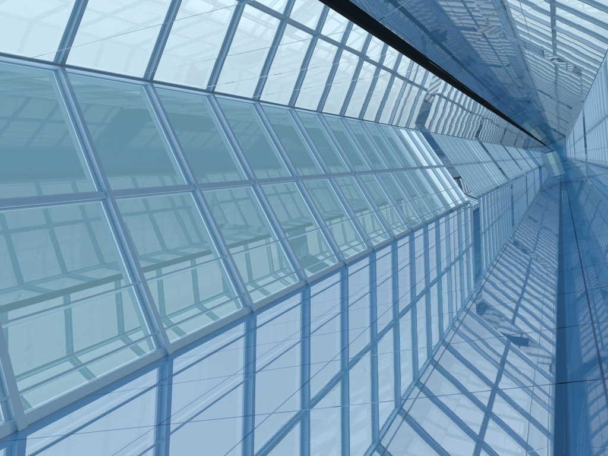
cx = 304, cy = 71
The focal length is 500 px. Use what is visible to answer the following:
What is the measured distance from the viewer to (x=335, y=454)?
251 cm

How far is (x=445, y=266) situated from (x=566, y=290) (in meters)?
3.22

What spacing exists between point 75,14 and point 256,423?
459cm

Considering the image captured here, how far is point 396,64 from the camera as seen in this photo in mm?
10135

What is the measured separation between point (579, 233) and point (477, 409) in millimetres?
5603

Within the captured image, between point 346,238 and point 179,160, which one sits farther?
point 346,238

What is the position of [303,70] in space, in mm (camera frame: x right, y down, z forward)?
(-18, -8, 10047)

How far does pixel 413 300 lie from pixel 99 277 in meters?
51.0

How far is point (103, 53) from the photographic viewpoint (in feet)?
24.9

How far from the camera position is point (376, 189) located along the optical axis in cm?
3332

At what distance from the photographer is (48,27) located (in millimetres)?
6216

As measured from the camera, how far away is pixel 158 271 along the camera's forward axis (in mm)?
45749

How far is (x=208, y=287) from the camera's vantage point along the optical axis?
42239mm

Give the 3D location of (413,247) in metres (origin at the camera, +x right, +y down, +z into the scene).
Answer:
(2.48, 3.99, 11.36)

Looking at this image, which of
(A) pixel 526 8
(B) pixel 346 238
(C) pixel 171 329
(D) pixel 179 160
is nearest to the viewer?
(D) pixel 179 160

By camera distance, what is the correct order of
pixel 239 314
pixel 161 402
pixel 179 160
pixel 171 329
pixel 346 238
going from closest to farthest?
pixel 161 402 < pixel 239 314 < pixel 179 160 < pixel 346 238 < pixel 171 329

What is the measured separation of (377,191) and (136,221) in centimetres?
2641

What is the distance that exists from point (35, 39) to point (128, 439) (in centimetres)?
491

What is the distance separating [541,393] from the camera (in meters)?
2.58

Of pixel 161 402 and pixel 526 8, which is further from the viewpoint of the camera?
pixel 526 8

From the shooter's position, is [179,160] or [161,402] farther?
[179,160]

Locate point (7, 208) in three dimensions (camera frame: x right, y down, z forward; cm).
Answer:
(-355, 164, 601)

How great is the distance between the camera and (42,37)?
662 cm
